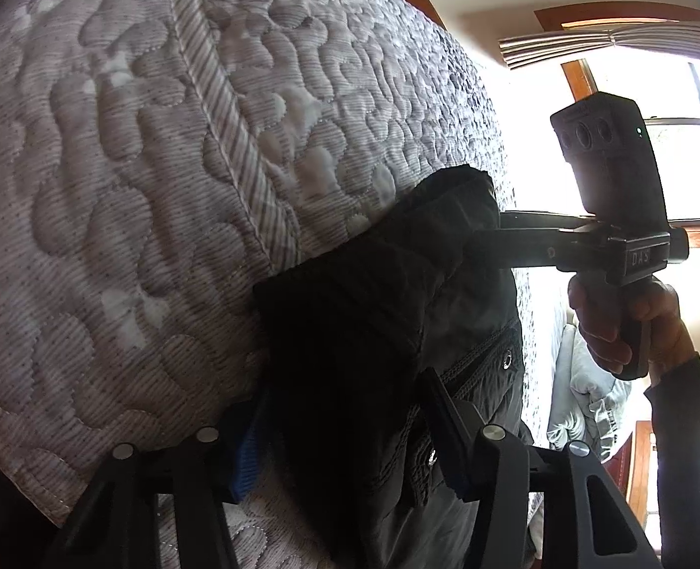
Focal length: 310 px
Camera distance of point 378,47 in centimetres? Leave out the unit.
17.3
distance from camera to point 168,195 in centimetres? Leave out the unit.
8.2
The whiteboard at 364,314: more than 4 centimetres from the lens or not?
not in this picture
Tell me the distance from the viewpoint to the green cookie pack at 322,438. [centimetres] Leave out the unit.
can't see any green cookie pack
